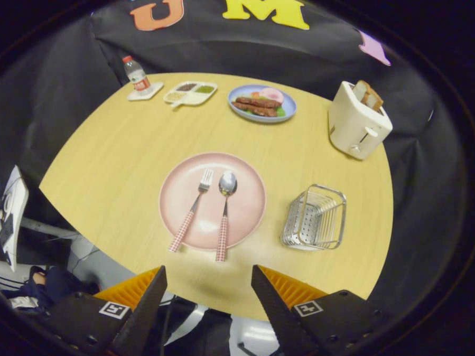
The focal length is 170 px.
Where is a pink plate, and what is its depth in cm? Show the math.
Pixel: (179, 191)
Endpoints: (159, 201), (265, 201)
Size in the image = 265 − 159 = 106 px
Physical size ≈ 19.4 cm
Depth = focal length × physical size / size in the image = 170 × 19.4 / 106 = 31.1 cm
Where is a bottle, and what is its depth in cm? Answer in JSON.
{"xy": [139, 85], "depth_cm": 42.7}
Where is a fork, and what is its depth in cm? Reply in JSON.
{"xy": [207, 177], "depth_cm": 33.1}
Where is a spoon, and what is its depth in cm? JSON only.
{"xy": [228, 180], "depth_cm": 32.4}
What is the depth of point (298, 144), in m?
0.362
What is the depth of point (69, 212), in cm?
32.8
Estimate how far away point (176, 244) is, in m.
0.252
